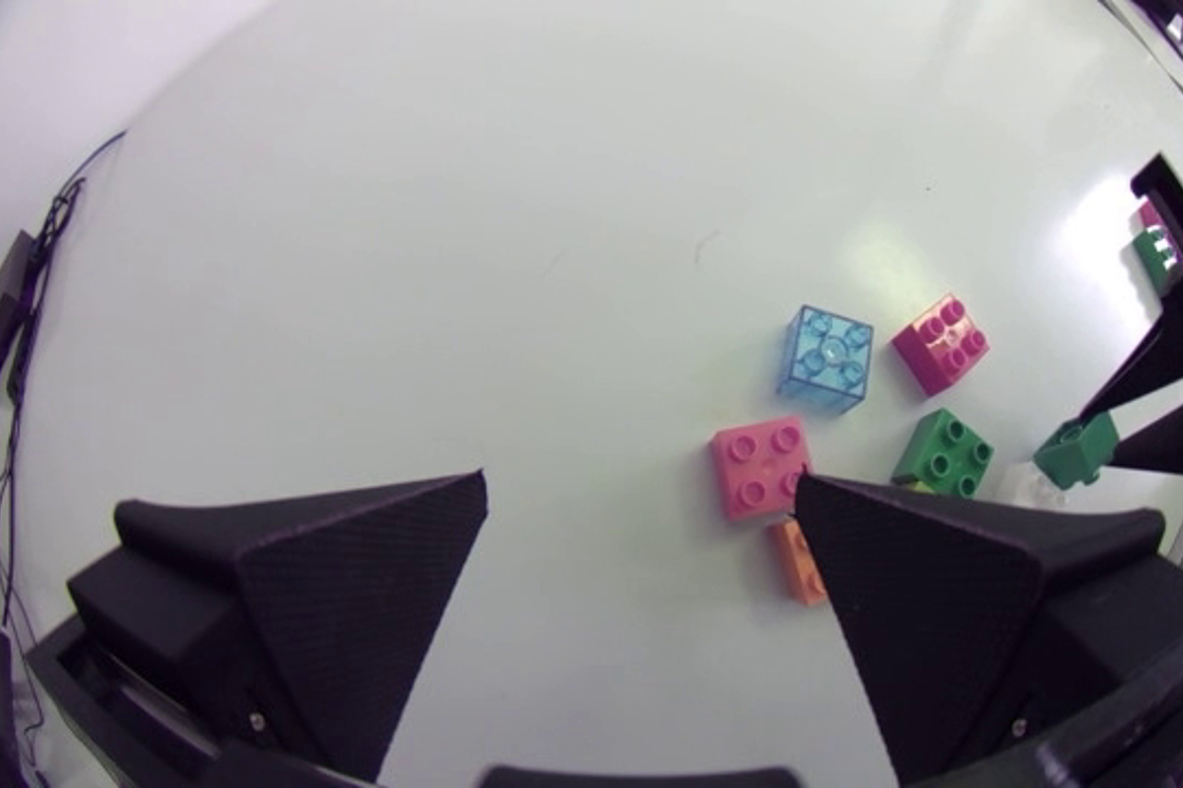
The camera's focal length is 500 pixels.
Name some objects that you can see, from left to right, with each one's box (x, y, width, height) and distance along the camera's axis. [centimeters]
- pink toy block: [710, 416, 101, 105], 16.2 cm
- orange toy block: [769, 519, 57, 87], 14.9 cm
- translucent blue toy block: [778, 306, 94, 106], 17.6 cm
- pink toy block: [892, 293, 96, 103], 17.6 cm
- clear toy block: [992, 462, 77, 48], 16.1 cm

